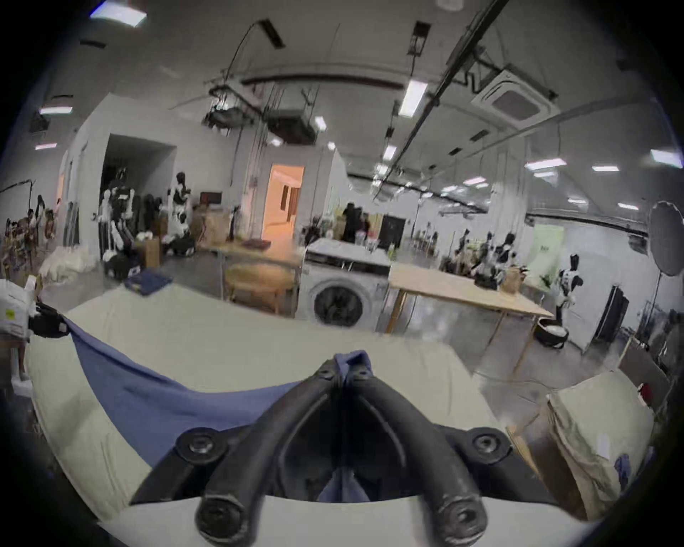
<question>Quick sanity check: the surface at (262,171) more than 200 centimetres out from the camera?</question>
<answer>yes</answer>
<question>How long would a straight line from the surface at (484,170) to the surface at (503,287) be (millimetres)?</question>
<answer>6598 millimetres</answer>
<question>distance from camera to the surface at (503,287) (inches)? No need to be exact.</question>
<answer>69 inches</answer>
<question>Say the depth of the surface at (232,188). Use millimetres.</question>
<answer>5193 millimetres</answer>
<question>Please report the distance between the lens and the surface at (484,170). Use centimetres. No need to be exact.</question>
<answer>565 centimetres</answer>
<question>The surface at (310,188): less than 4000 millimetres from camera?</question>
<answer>no</answer>
